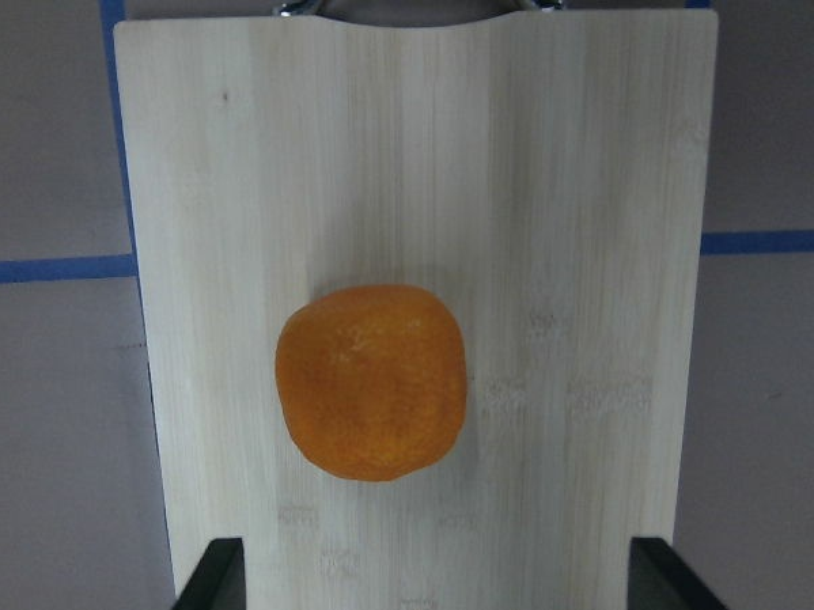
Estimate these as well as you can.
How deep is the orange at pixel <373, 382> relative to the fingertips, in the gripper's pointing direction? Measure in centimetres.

Roughly 5.7 cm.

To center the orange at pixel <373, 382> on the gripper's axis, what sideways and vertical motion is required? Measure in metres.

You'd move 0.016 m to the left and 0.033 m up.

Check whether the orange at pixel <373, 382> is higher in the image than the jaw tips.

Yes.

